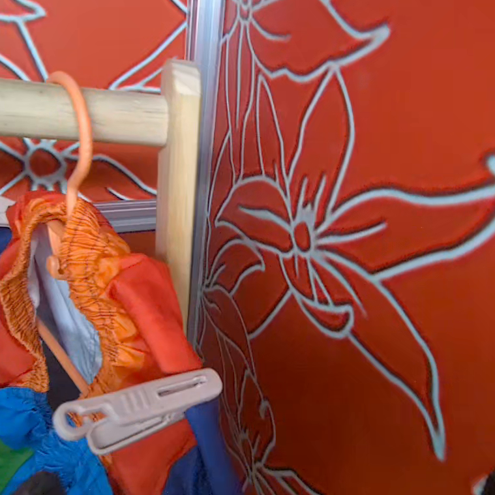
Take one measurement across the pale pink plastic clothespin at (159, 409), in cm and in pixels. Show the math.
Physical size ≈ 7.0 cm
Edge pixels: (58, 435), (218, 395)
Size in pixels = √((218 - 58)² + (435 - 395)²) = 165 px
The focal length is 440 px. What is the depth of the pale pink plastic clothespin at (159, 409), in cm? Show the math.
Distance = focal length · physical size / size in pixels = 440 · 7.0 / 165 = 18.7 cm
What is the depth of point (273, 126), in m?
0.441
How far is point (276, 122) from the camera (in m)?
0.438
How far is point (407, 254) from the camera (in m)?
0.305
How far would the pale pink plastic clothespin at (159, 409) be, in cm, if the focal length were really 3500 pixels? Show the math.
Distance = focal length · physical size / size in pixels = 3500 · 7.0 / 165 = 148.5 cm
